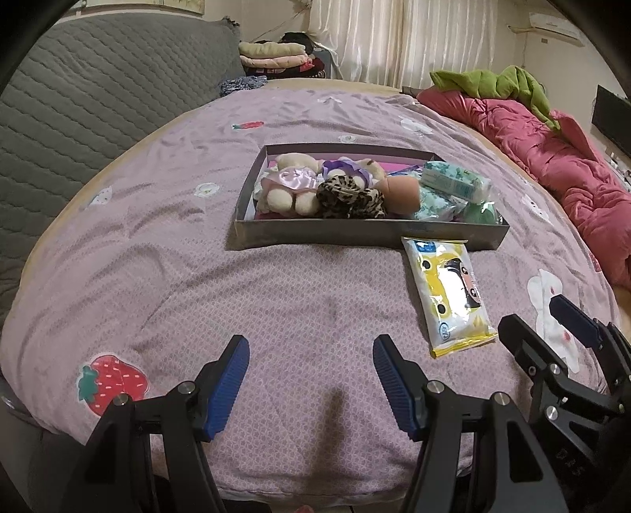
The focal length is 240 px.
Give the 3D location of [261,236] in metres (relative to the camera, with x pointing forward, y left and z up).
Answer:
(0.212, 0.046, 0.035)

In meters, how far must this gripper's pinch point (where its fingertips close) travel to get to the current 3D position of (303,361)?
0.039

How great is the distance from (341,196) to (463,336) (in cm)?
15.2

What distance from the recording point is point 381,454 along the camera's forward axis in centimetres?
11.8

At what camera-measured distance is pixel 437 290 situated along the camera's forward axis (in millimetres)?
185

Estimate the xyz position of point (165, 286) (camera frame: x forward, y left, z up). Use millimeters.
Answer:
(187, 131, -10)

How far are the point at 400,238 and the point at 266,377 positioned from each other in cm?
16.7

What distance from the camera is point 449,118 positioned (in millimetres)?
773

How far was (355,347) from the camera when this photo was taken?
0.168 m

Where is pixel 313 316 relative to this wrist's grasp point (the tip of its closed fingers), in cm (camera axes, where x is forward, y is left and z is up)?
(5.3, -0.1, 0.4)

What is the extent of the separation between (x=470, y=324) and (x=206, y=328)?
0.212m

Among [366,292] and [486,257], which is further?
[486,257]

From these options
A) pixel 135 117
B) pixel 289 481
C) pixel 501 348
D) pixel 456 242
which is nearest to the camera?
pixel 289 481

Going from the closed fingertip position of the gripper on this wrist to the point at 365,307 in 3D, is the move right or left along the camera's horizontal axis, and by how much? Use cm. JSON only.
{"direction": "right", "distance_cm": 4.2}

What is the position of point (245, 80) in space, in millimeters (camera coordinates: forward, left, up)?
(1023, 388, 1128)

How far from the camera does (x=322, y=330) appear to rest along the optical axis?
6.94 inches

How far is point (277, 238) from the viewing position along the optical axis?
0.214 m

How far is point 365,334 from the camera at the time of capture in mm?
175

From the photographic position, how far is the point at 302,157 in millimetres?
250

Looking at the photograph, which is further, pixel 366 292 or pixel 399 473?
pixel 366 292

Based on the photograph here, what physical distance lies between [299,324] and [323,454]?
0.096 metres

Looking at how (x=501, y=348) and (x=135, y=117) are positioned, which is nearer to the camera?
(x=501, y=348)

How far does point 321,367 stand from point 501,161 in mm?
745

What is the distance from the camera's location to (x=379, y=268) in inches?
8.33

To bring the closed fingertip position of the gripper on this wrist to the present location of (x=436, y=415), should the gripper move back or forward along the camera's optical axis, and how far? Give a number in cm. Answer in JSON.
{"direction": "back", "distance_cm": 7.1}

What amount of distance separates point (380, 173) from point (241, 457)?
30.6 centimetres

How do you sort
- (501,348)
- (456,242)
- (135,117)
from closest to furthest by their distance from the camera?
1. (501,348)
2. (456,242)
3. (135,117)
